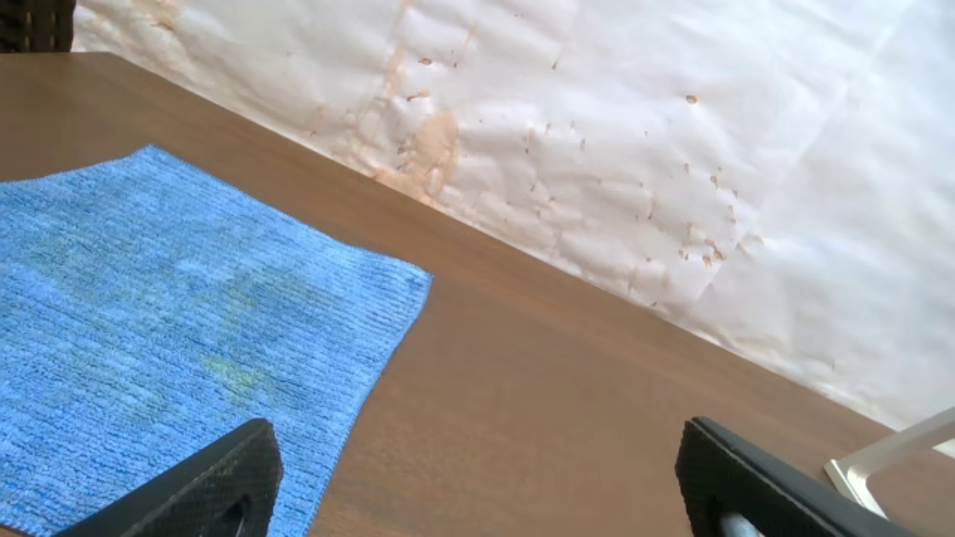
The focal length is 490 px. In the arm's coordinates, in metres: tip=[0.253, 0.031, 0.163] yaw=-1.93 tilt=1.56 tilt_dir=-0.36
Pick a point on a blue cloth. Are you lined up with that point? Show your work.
Blue cloth: pixel (197, 319)
Spot straight below the gripper: below the image
Offset right in the image ≈ -0.132 m
Offset up in the image ≈ 0.184 m
Image right, in the arm's axes = (cos(yaw), sin(yaw)) = (cos(-1.93), sin(-1.93)) = (-0.352, -0.936)
Image up, in the arm's axes = (-sin(yaw), cos(yaw)) = (0.936, -0.352)
Move = offset right × image right + offset up × image up = -0.132 × (-0.352, -0.936) + 0.184 × (0.936, -0.352) = (0.219, 0.059) m
Goal = tip + move = (0.253, 0.031) + (0.219, 0.059) = (0.472, 0.090) m
Length of the move = √(0.219² + 0.059²) = 0.227 m
Lined up (within 0.02 m)? 0.227 ≥ 0.02, so no
